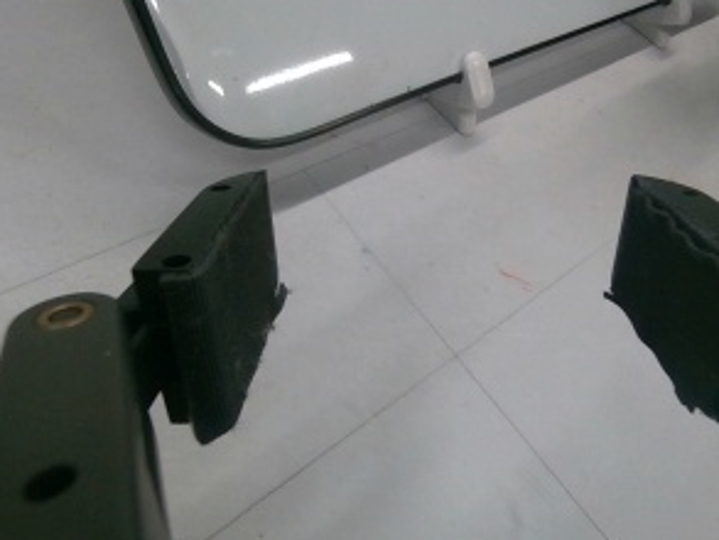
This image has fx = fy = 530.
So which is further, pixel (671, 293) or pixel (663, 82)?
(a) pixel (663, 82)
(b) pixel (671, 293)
a
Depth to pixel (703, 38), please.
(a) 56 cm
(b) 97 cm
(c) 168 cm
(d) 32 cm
d
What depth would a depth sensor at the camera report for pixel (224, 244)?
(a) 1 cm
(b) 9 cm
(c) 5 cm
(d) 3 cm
b
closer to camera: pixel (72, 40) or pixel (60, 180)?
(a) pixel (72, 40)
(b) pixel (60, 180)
b
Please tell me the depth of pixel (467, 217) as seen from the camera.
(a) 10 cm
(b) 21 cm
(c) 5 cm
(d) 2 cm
b
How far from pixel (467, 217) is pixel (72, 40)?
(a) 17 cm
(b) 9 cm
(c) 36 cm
a
